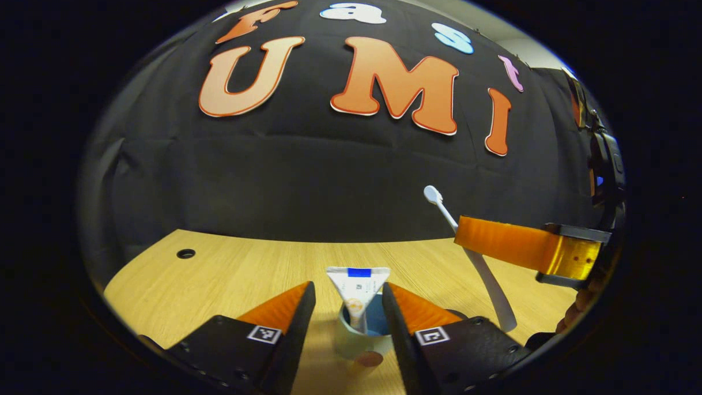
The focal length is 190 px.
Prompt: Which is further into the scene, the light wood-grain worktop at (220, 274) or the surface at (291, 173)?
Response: the surface at (291, 173)

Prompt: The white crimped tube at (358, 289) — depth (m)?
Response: 0.127m

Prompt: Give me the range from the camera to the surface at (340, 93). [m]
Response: 0.399m

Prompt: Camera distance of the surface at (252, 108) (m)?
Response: 0.374m

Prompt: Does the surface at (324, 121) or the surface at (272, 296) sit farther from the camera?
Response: the surface at (324, 121)

